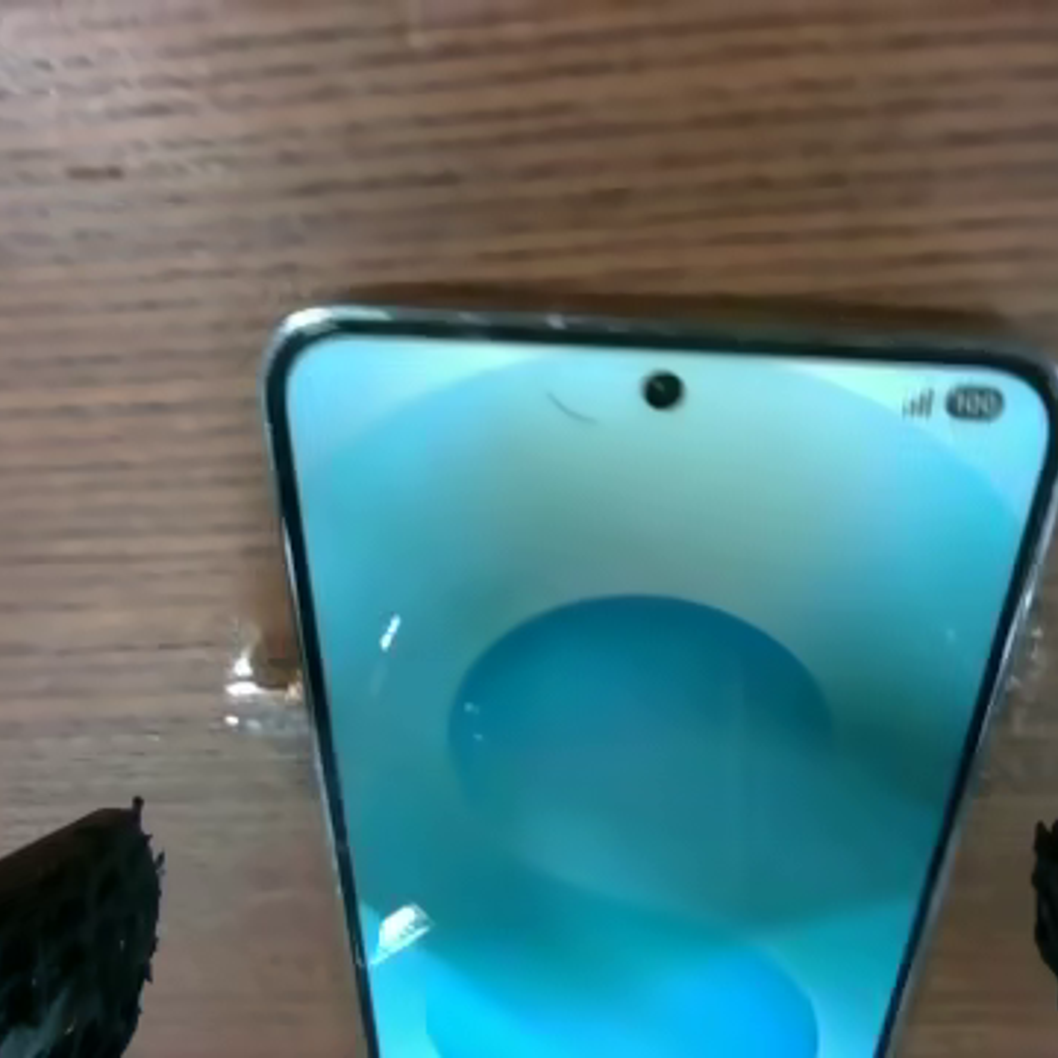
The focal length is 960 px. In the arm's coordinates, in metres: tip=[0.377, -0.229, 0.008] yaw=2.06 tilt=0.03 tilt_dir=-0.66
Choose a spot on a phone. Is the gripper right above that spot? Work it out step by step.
Phone: pixel (659, 706)
Spot straight below the gripper: (610, 797)
Gap right in the picture ≈ 0.006 m
Gap up in the picture ≈ 0.013 m
Picture right, in the arm's axes = (cos(yaw), sin(yaw)) = (cos(2.06), sin(2.06)) = (-0.470, 0.883)
Picture up, in the arm's axes = (-sin(yaw), cos(yaw)) = (-0.883, -0.470)
Move = gap right × picture right + gap up × picture up = 0.006 × (-0.470, 0.883) + 0.013 × (-0.883, -0.470) = (-0.014, -0.001) m
New position = tip + move = (0.377, -0.229) + (-0.014, -0.001) = (0.363, -0.230) m
Length of the move = √((-0.014)² + (-0.001)²) = 0.014 m
Lined up (within 0.02 m)? 0.014 < 0.02, so yes
